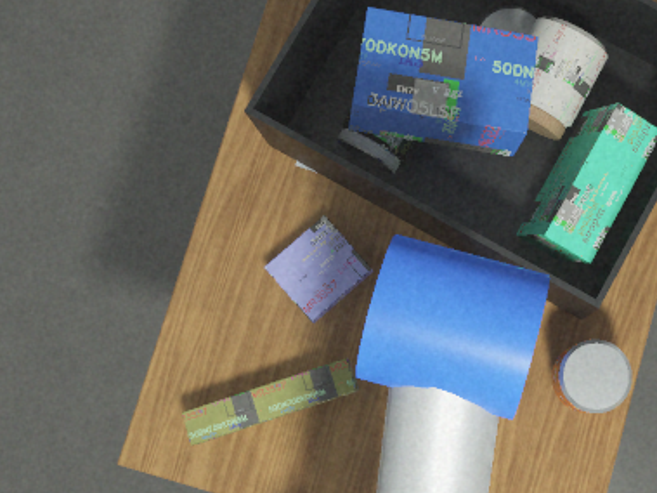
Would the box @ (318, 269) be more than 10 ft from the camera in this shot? no
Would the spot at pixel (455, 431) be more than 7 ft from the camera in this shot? no
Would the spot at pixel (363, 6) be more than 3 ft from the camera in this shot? yes
